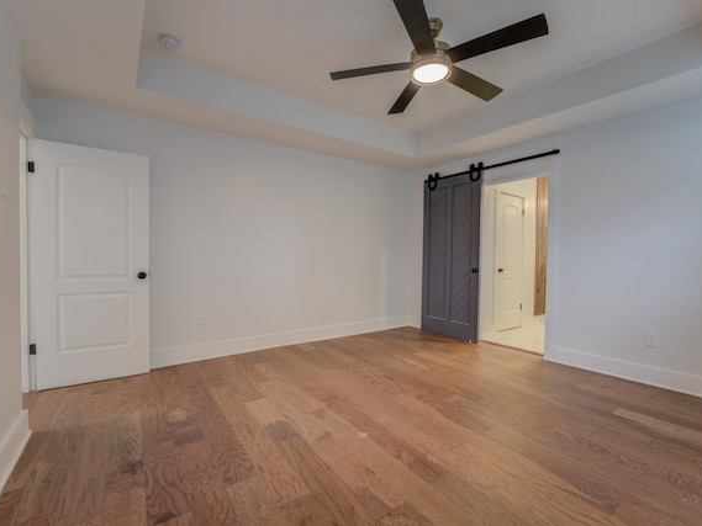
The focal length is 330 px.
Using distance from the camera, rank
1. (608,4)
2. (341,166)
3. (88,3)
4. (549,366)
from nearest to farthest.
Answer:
1. (88,3)
2. (608,4)
3. (549,366)
4. (341,166)

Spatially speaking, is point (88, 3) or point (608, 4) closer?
point (88, 3)

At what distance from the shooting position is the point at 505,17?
2206 mm

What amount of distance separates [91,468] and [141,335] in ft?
4.82

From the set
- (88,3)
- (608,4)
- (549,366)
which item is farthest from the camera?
(549,366)

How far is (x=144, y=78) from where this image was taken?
101 inches

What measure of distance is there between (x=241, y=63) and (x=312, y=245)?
6.91ft

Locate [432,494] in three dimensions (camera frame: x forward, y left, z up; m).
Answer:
(1.56, -0.38, -1.09)

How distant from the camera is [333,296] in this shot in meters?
4.43

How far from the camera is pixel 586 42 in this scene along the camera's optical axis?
2.47 m

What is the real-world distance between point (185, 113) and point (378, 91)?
1.80m

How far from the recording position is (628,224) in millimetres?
3079

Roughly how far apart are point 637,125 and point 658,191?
2.07 feet

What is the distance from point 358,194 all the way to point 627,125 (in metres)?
2.87

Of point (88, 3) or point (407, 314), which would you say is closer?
point (88, 3)

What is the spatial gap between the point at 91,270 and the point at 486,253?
4298mm

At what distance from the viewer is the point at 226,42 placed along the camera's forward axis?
8.01 ft

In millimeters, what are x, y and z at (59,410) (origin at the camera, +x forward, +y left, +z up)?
(2277, 2039, -1036)

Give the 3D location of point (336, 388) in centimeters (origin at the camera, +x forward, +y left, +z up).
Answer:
(276, 13, -105)

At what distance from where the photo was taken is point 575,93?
9.36 feet

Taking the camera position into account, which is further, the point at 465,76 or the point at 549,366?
the point at 549,366

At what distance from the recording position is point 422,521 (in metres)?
1.40

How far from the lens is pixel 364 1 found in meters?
2.05
